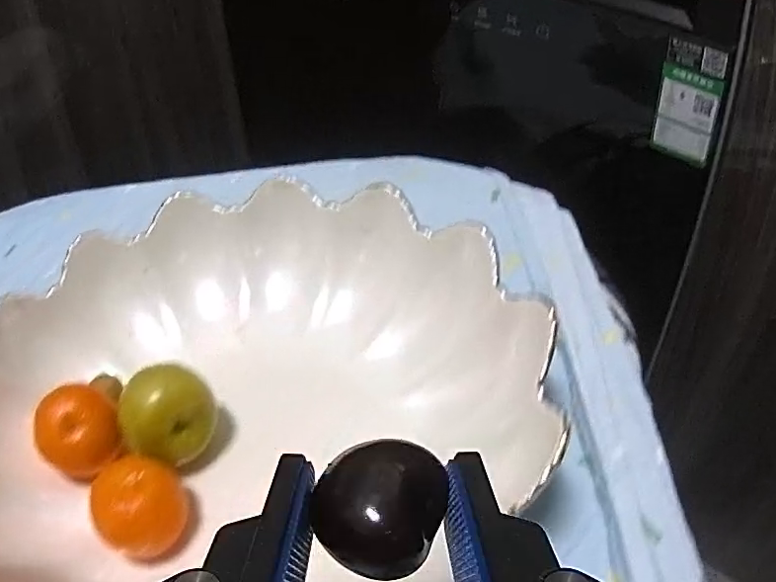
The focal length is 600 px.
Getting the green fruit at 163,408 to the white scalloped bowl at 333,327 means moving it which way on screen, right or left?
Right
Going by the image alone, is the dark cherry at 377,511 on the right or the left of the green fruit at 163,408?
Right
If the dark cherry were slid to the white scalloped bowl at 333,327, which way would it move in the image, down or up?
Up
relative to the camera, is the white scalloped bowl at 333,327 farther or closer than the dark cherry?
Farther
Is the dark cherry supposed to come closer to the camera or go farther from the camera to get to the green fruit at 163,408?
Farther
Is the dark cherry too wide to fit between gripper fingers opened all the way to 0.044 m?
No
